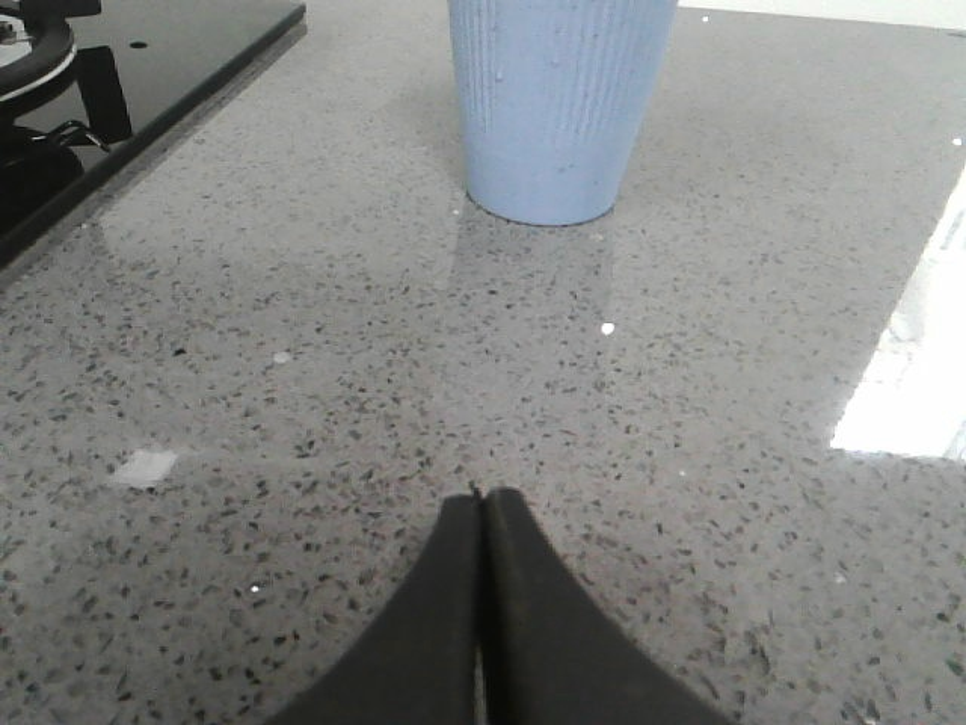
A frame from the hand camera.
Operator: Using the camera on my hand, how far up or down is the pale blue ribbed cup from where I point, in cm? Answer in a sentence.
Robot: The up/down move of the end effector in its own frame that lines it up with the pale blue ribbed cup is 6 cm up.
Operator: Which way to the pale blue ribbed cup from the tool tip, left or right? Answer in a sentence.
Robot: To reach the pale blue ribbed cup, the hand has to go right.
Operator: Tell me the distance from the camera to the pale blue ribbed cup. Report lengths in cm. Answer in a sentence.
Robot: Relative to the camera, the pale blue ribbed cup sits at a depth of 22 cm.
